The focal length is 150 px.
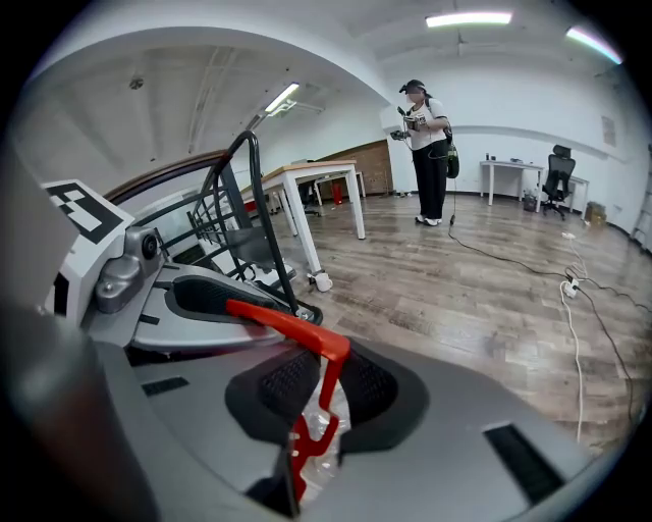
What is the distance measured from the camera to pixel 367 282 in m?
0.94

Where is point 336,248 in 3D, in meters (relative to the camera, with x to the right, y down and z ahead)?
(0.088, -0.134, 1.494)

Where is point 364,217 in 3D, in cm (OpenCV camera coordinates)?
(56.7, -68.8, 230.4)

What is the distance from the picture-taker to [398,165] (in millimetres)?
3154

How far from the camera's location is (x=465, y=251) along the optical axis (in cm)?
95.7

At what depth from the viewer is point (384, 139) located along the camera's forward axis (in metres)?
3.06

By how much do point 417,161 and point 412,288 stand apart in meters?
1.41

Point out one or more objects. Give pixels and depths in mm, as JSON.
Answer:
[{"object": "person", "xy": [429, 153], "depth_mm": 1165}]

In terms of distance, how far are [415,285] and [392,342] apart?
1.257 ft

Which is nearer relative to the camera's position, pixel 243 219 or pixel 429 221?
pixel 243 219

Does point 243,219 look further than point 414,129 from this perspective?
No

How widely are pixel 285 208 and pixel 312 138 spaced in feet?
12.43

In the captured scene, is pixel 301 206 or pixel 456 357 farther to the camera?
pixel 301 206

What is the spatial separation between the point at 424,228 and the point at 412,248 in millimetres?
501

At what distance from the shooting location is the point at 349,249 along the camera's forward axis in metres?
1.41

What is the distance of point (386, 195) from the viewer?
393.1cm

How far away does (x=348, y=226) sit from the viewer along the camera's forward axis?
2025 mm

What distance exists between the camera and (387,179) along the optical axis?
365.4 centimetres
